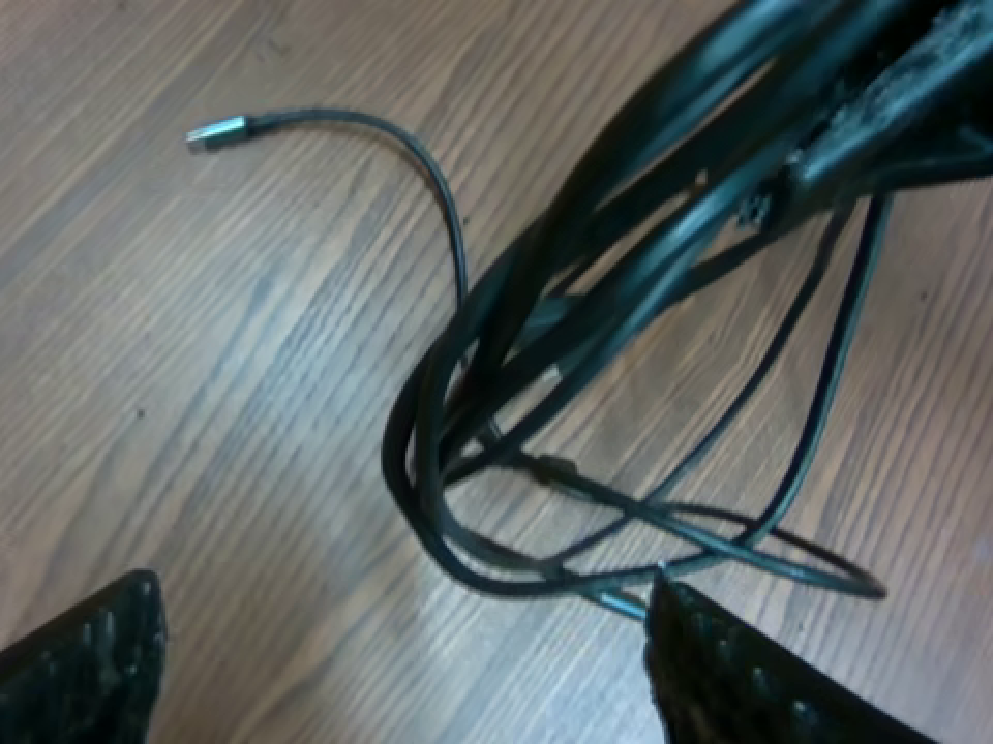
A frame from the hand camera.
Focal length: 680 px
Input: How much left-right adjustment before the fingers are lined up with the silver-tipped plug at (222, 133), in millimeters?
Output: Just about 93 mm left.
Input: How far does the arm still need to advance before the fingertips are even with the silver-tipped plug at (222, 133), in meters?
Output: Approximately 0.269 m.
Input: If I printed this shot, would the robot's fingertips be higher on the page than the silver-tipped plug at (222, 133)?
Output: No.
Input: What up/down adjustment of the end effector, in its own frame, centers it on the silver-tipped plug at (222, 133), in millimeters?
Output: It's 34 mm up.
